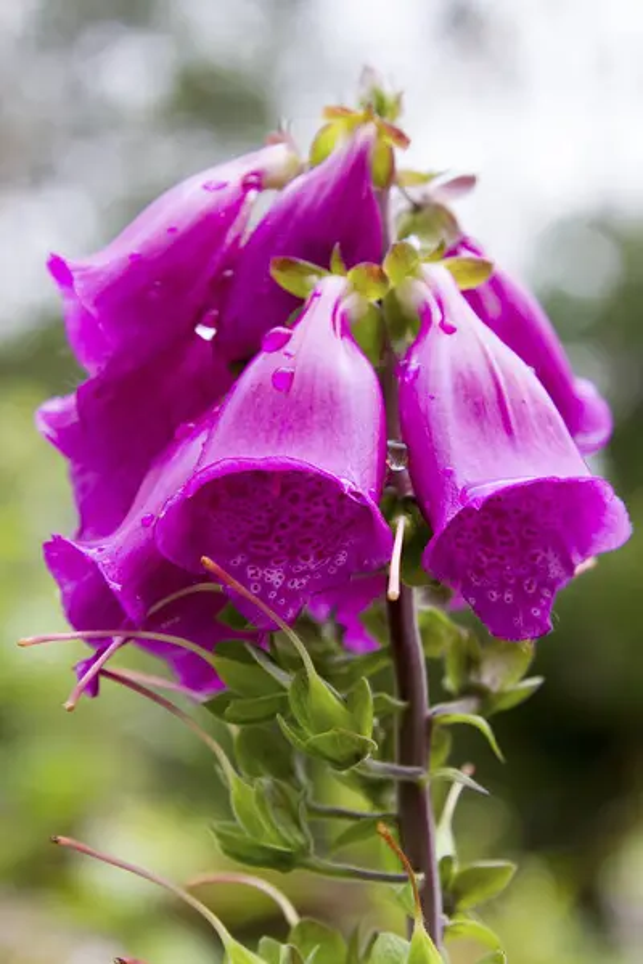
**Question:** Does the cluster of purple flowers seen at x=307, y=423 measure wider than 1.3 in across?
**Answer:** yep

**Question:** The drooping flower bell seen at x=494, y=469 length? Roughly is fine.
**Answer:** about 2 in

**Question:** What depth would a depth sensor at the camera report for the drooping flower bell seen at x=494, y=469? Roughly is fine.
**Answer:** about 8 in

